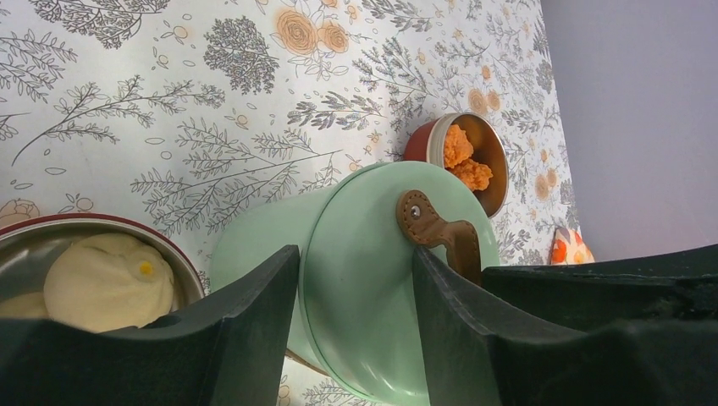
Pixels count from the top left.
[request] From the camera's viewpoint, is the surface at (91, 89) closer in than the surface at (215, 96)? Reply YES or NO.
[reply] YES
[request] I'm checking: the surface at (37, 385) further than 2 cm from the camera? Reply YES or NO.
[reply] YES
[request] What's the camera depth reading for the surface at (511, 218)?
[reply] approximately 49.5 cm
